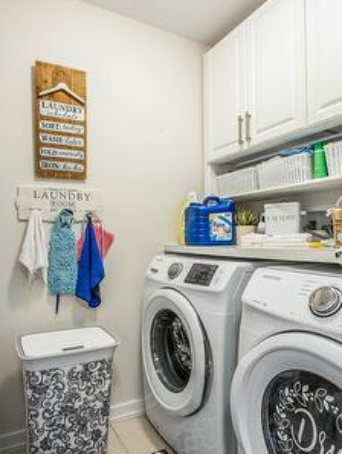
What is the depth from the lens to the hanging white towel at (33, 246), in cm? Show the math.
Edge pixels: (34, 209), (32, 279)
True size across the line of sight ≈ 37.4 cm
Size in pixels = √((34 - 32)² + (279 - 209)²) = 70 px
Focal length ≈ 310 px
Depth = focal length · true size / size in pixels = 310 · 37.4 / 70 = 165.6 cm
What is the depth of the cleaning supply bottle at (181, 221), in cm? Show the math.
Edge pixels: (193, 190), (178, 243)
True size across the line of sight ≈ 36.9 cm
Size in pixels = √((193 - 178)² + (243 - 190)²) = 55 px
Depth = focal length · true size / size in pixels = 310 · 36.9 / 55 = 208.0 cm
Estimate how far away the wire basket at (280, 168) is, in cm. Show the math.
Edge pixels: (256, 174), (312, 165)
True size across the line of sight ≈ 30.0 cm
Size in pixels = √((312 - 256)² + (174 - 165)²) = 57 px
Depth = focal length · true size / size in pixels = 310 · 30.0 / 57 = 163.2 cm
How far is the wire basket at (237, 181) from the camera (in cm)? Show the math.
Edge pixels: (216, 186), (257, 177)
True size across the line of sight ≈ 26.4 cm
Size in pixels = √((257 - 216)² + (186 - 177)²) = 42 px
Depth = focal length · true size / size in pixels = 310 · 26.4 / 42 = 194.9 cm
